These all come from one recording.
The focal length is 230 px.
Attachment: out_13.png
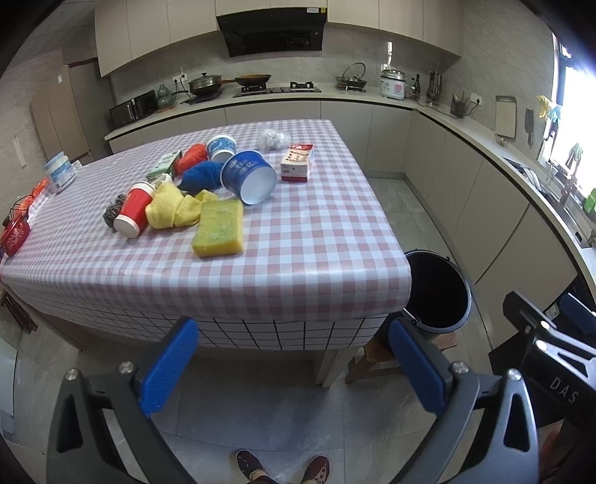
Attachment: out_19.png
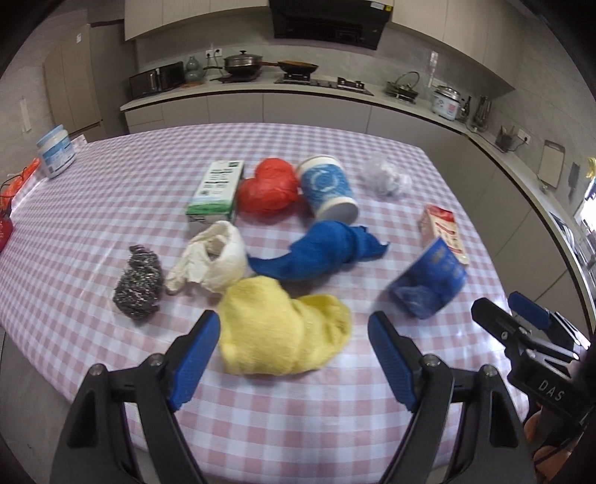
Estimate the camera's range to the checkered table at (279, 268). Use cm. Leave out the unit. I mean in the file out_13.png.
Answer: 27.3
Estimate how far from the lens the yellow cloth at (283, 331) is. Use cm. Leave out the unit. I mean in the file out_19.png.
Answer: 15.7
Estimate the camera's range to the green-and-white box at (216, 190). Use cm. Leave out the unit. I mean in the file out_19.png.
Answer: 27.3
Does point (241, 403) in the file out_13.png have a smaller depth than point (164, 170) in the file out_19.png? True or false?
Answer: False.
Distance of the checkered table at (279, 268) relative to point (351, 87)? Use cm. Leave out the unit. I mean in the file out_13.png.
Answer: 212.5
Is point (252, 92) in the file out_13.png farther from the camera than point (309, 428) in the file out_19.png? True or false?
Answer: True.
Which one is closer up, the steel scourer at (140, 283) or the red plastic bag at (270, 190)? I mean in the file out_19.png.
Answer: steel scourer
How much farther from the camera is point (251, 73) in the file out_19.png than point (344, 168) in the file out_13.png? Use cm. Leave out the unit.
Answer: 95.3
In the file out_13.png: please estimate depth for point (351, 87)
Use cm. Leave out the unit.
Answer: 162.6
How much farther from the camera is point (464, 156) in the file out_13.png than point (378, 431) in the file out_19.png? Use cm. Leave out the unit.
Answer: 92.6
